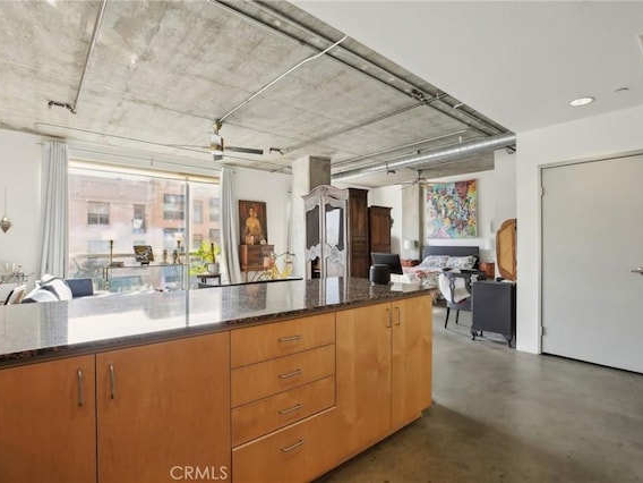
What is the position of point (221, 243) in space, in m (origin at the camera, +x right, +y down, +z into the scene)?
(-2.12, 0.04, 7.33)

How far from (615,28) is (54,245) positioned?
23.2 feet

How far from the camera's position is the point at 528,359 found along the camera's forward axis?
3697 millimetres

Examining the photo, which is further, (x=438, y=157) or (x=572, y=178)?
(x=438, y=157)

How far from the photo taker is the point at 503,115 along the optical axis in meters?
3.47

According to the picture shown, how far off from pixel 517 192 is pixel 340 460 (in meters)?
3.63

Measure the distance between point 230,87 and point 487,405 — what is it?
386 cm

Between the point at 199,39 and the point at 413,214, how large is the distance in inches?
295

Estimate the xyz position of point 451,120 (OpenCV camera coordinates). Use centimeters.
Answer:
(177, -165, 464)

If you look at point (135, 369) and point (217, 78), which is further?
point (217, 78)

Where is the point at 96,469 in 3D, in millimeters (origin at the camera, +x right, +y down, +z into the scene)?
(-763, 776, 1188)

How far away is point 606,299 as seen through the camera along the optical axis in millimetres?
3412

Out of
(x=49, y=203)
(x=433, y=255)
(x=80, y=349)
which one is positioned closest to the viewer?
(x=80, y=349)

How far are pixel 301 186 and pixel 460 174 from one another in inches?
171

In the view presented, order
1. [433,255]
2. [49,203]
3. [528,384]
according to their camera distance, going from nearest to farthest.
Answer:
[528,384] < [49,203] < [433,255]

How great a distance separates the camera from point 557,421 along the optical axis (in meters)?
2.42

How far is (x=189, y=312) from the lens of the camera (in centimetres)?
165

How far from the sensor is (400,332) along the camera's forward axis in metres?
2.23

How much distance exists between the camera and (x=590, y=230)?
3521 mm

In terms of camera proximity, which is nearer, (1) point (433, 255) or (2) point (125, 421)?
(2) point (125, 421)

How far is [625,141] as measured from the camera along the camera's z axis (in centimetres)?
327

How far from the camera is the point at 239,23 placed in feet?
8.63

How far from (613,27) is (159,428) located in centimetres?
321
